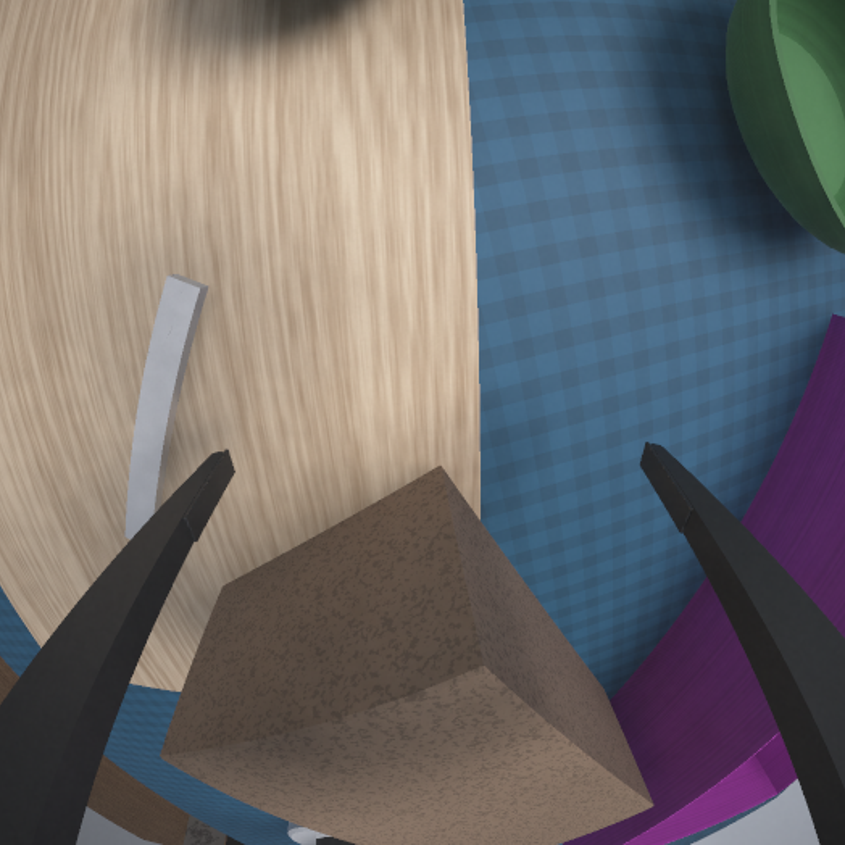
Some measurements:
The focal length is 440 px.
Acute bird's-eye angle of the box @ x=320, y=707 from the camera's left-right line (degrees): 58°
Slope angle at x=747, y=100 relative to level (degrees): 73°
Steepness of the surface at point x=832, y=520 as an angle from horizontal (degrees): 90°
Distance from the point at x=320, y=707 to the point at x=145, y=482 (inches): 3.6 inches
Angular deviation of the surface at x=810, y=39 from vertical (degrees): 47°
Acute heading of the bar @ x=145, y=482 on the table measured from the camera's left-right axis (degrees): 66°
